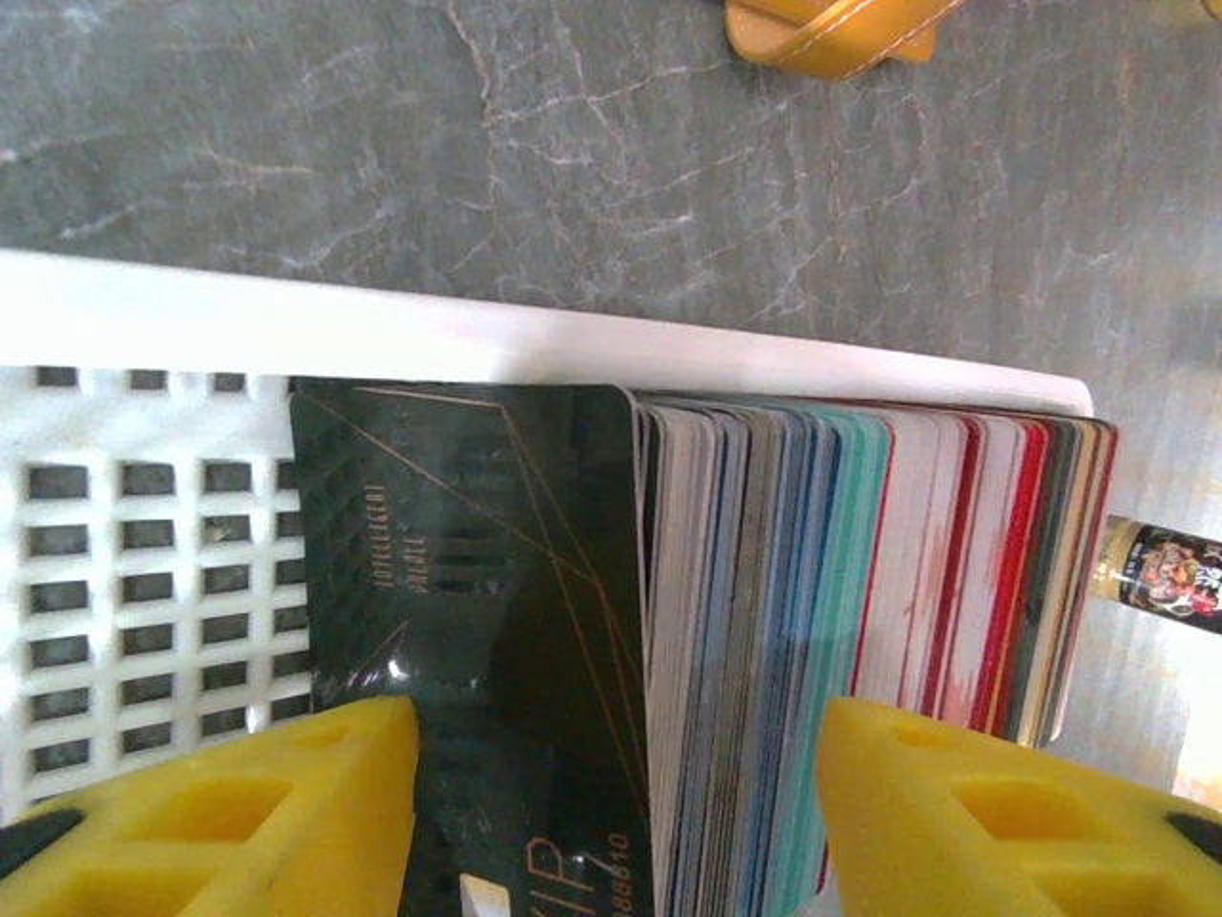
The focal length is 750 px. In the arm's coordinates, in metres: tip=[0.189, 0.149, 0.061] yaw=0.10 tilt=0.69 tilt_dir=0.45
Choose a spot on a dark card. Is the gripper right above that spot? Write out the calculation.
Dark card: at (480, 575)
Where the gripper would land: (621, 733)
Error right in the image ≈ -0.013 m
Error up in the image ≈ 0.021 m
Image right, in the arm's axes = (cos(yaw), sin(yaw)) = (cos(0.10), sin(0.10)) = (0.995, 0.100)
Image up, in the arm's axes = (-sin(yaw), cos(yaw)) = (-0.100, 0.995)
Move = error right * image right + error up * image up = -0.013 * (0.995, 0.100) + 0.021 * (-0.100, 0.995) = (-0.015, 0.020) m
Target = tip + move = (0.189, 0.149) + (-0.015, 0.020) = (0.174, 0.169) m
Distance to move = sqrt((-0.015)^2 + 0.020^2) = 0.025 m
Lined up (within 0.02 m)? 0.025 >= 0.02, so no
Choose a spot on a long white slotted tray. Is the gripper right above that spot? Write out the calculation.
Long white slotted tray: at (155, 554)
Where the gripper would land: (621, 733)
Error right in the image ≈ -0.042 m
Error up in the image ≈ 0.019 m
Image right, in the arm's axes = (cos(yaw), sin(yaw)) = (cos(0.10), sin(0.10)) = (0.995, 0.100)
Image up, in the arm's axes = (-sin(yaw), cos(yaw)) = (-0.100, 0.995)
Move = error right * image right + error up * image up = -0.042 * (0.995, 0.100) + 0.019 * (-0.100, 0.995) = (-0.044, 0.015) m
Target = tip + move = (0.189, 0.149) + (-0.044, 0.015) = (0.145, 0.164) m
Distance to move = sqrt((-0.044)^2 + 0.015^2) = 0.046 m
Lined up (within 0.02 m)? 0.046 >= 0.02, so no
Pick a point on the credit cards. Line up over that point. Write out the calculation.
Credit cards: at (841, 575)
Where the gripper would land: (621, 733)
Error right in the image ≈ 0.040 m
Error up in the image ≈ 0.012 m
Image right, in the arm's axes = (cos(yaw), sin(yaw)) = (cos(0.10), sin(0.10)) = (0.995, 0.100)
Image up, in the arm's axes = (-sin(yaw), cos(yaw)) = (-0.100, 0.995)
Move = error right * image right + error up * image up = 0.040 * (0.995, 0.100) + 0.012 * (-0.100, 0.995) = (0.039, 0.016) m
Target = tip + move = (0.189, 0.149) + (0.039, 0.016) = (0.228, 0.165) m
Distance to move = sqrt(0.039^2 + 0.016^2) = 0.042 m
Lined up before the move (within 0.02 m)? 0.042 >= 0.02, so no
